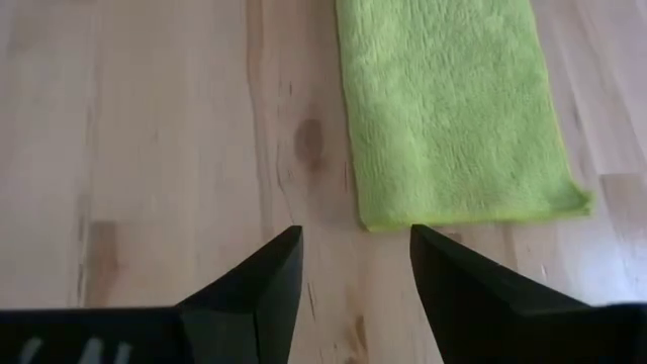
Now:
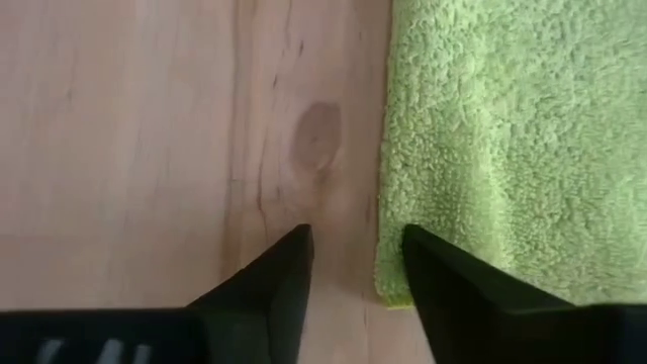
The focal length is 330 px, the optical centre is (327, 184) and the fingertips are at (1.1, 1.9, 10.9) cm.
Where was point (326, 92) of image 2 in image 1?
[310, 113]
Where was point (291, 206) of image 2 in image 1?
[300, 182]
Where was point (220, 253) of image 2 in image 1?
[260, 217]
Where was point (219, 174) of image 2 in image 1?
[252, 171]
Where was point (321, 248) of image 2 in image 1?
[321, 205]
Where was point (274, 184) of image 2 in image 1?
[287, 171]
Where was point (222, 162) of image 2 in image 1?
[254, 163]
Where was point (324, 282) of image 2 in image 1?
[325, 225]
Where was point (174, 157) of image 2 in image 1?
[225, 165]
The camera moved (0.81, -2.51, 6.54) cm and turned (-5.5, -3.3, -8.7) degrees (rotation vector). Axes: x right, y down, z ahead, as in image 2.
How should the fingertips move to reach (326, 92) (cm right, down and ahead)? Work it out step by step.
Match in image 1: (310, 113)
Lens distortion: small
Without the rotation = (310, 113) rotated by (5.5, 3.3, 8.7) degrees = (342, 79)
Parallax in x = 342 - 326 = 16 px
Pixels from centre = 342 - 327 = 15 px
Depth = (focal length * move right - pixels from centre * move ahead) / parallax = (330 * 0.81 - 15 * 6.54) / 16 = (267.3 - 98.1) / 16 = 169.2 / 16 = 10.6 cm
Right of the camera = (x - centre x) * depth / focal length = (326 - 327) * 10.6 / 330 = 0.0 cm
Down from the camera = (y - centre y) * depth / focal length = (92 - 184) * 10.6 / 330 = -3.0 cm
Offset = (right, down, depth) - fingertips = (0.0, -3.0, 10.6) - (1.1, 1.9, 10.9) = (-1.1, -4.9, -0.3) cm
If I closed now, would that point be between the fingertips? no
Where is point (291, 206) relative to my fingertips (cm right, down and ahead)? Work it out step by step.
Match in image 1: (300, 182)
Lens distortion: small
Without the rotation = (300, 182) rotated by (5.5, 3.3, 8.7) degrees = (322, 148)
Parallax in y = 148 - 206 = -58 px
Pixels from centre = 148 - 184 = -36 px
Depth = (focal length * move down - pixels from centre * move ahead) / parallax = (330 * (-2.51) - (-36) * 6.54) / (-58) = (-828.3 - (-235.44)) / (-58) = -592.86 / (-58) = 10.2 cm
Right of the camera = (x - centre x) * depth / focal length = (291 - 327) * 10.2 / 330 = -1.1 cm
Down from the camera = (y - centre y) * depth / focal length = (206 - 184) * 10.2 / 330 = 0.7 cm
Offset = (right, down, depth) - fingertips = (-1.1, 0.7, 10.2) - (1.1, 1.9, 10.9) = (-2.2, -1.2, -0.7) cm
If I closed now, would that point be between the fingertips? maybe
